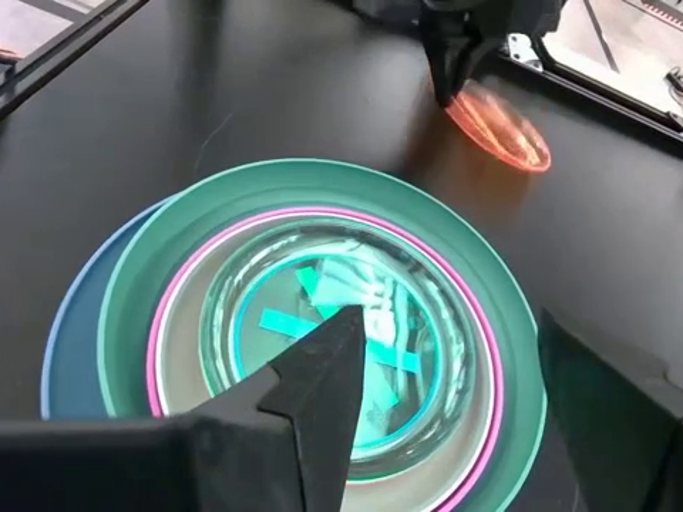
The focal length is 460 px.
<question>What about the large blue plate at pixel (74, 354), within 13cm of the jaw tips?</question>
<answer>nope</answer>
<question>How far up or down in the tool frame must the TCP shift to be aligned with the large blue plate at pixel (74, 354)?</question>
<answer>down: 6.9cm</answer>
